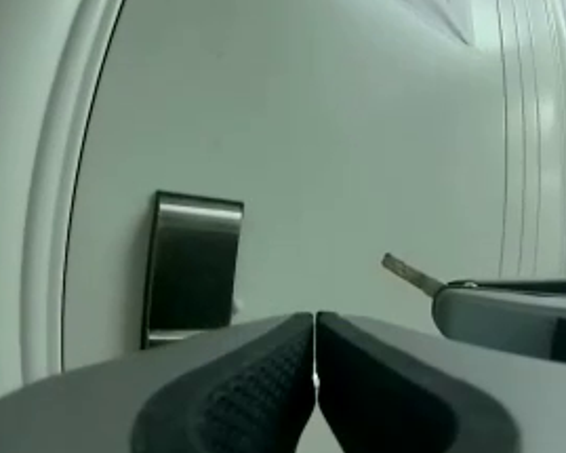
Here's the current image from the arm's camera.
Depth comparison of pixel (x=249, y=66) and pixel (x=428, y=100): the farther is pixel (x=428, y=100).
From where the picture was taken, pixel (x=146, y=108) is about 0.22 meters away.
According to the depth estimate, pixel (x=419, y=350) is 0.08 meters from the camera.
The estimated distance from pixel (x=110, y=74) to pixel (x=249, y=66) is 0.11 meters.
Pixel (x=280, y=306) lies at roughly 0.28 meters from the camera.
